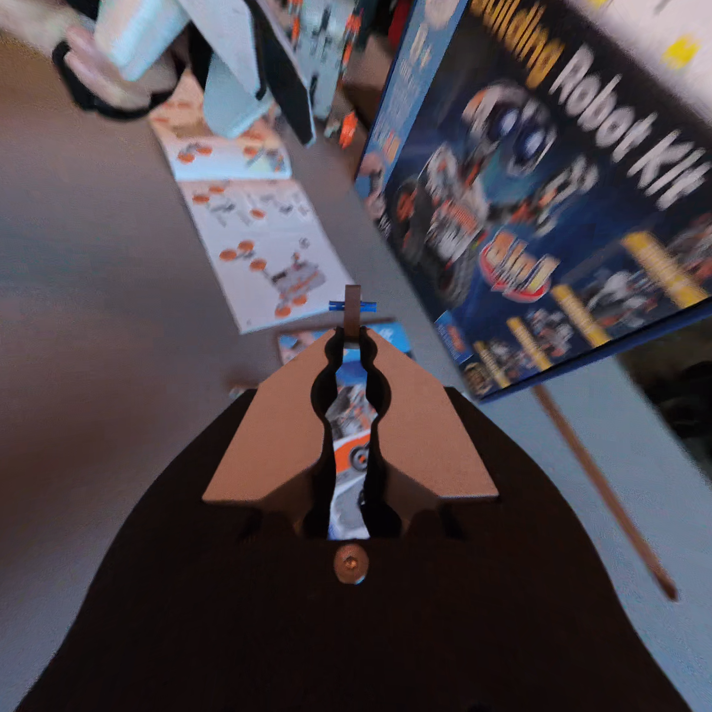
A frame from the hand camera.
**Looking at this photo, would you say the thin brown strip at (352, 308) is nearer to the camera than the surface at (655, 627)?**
Yes.

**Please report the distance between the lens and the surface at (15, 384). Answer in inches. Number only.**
7.5

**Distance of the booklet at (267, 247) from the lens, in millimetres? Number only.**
301

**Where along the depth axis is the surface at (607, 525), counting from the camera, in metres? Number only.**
0.290

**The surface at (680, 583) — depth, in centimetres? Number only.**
29.0

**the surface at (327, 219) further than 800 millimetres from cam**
No.

